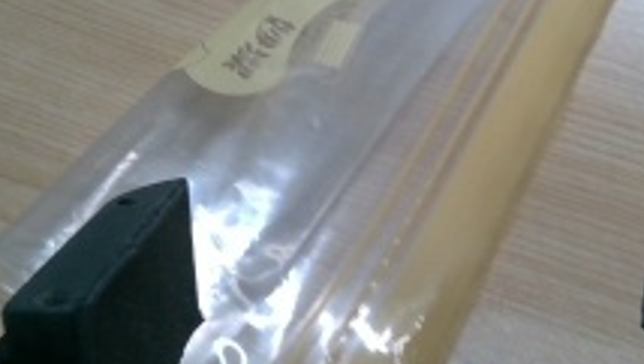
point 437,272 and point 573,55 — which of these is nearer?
point 437,272

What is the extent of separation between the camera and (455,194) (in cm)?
15.6

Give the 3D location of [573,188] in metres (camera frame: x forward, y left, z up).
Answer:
(0.157, -0.062, -0.001)

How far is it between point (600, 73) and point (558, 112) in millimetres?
20

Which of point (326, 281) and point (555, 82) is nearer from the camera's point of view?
point (326, 281)

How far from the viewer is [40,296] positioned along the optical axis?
0.07 metres

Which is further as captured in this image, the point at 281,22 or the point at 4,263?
the point at 281,22

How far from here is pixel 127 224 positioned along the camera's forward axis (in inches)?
3.23

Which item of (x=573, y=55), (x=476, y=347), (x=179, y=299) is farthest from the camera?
(x=573, y=55)

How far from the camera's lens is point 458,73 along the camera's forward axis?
0.18 m

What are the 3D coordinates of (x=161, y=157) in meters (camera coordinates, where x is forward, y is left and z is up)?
(0.169, 0.040, 0.006)

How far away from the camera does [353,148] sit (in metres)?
0.17

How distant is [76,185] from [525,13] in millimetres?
134

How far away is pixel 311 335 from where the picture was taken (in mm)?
139

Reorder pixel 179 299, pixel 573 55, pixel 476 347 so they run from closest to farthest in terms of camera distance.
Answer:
pixel 179 299 < pixel 476 347 < pixel 573 55

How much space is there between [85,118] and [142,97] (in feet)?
0.05

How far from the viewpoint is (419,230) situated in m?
0.15

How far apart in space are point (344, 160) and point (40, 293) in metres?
0.10

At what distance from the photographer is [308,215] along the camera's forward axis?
6.10 inches

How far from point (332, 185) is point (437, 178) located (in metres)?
0.03

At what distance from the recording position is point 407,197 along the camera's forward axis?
15.6 cm

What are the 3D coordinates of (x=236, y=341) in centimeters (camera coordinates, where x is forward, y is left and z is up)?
(14.0, 1.8, -3.4)

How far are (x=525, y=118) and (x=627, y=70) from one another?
36 millimetres
